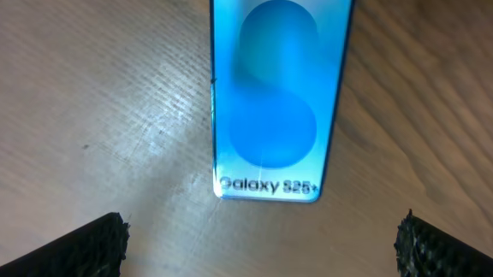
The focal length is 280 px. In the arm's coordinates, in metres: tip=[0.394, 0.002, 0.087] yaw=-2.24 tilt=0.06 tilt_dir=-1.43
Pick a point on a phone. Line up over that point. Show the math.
Phone: at (276, 97)
Where the gripper would land: (256, 130)
Error right in the image: about 0.012 m
Error up in the image: about 0.021 m
Image right, in the arm's axes = (cos(yaw), sin(yaw)) = (cos(-2.24), sin(-2.24)) = (-0.620, -0.784)
Image up, in the arm's axes = (-sin(yaw), cos(yaw)) = (0.784, -0.620)
Move = error right * image right + error up * image up = 0.012 * (-0.620, -0.784) + 0.021 * (0.784, -0.620) = (0.009, -0.022) m
Goal = tip + move = (0.394, 0.002) + (0.009, -0.022) = (0.403, -0.020) m
Length of the move = sqrt(0.009^2 + (-0.022)^2) = 0.024 m
Lined up already (within 0.02 m)? 0.024 >= 0.02, so no
